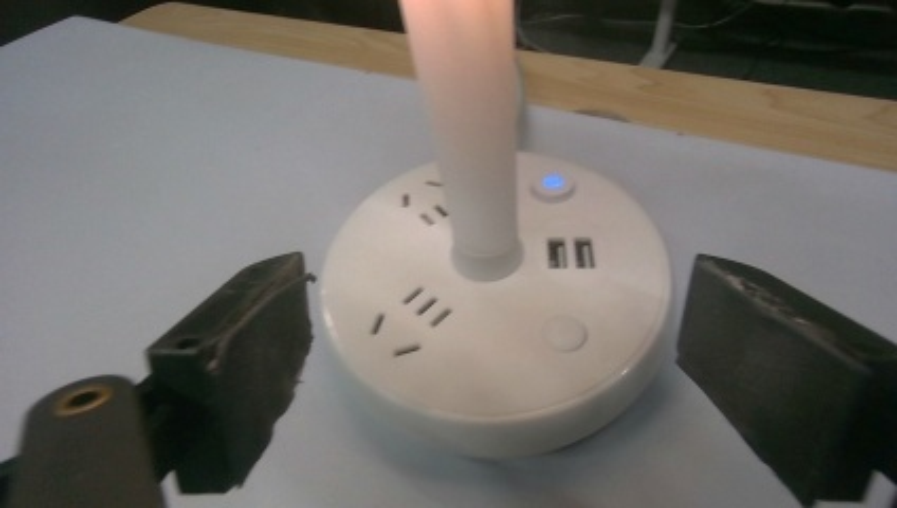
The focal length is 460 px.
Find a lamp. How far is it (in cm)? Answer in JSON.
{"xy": [496, 278], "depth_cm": 14.6}
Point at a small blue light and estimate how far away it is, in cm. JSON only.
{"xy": [553, 180], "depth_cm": 17.1}
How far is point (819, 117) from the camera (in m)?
0.261
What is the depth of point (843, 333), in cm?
6.4
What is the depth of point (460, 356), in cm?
13.1
